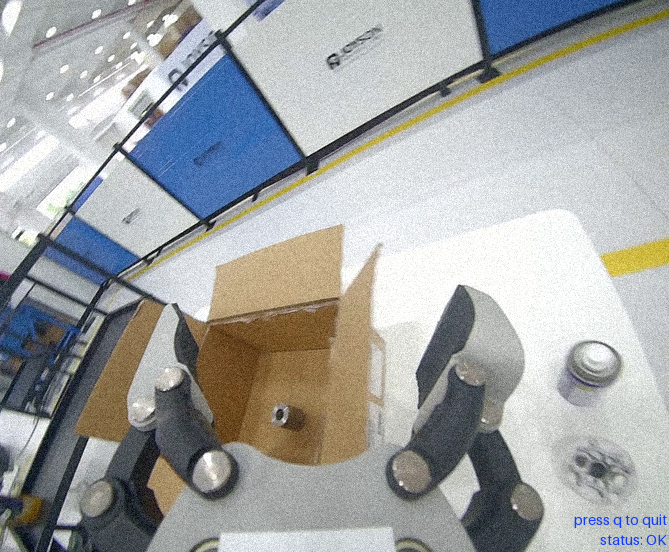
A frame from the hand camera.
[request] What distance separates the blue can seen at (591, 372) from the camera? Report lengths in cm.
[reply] 23.4
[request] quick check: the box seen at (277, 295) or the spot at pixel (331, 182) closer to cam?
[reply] box seen at (277, 295)
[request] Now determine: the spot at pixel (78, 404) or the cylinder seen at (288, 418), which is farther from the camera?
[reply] spot at pixel (78, 404)
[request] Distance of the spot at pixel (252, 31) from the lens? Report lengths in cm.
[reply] 171.2
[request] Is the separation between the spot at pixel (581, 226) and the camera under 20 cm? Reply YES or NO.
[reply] NO.
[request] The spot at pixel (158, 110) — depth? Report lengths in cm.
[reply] 219.4
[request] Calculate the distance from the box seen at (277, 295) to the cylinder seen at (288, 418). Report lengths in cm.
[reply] 19.2
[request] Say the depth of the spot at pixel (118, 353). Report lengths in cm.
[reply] 41.3
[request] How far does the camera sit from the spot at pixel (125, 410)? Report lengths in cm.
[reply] 39.3
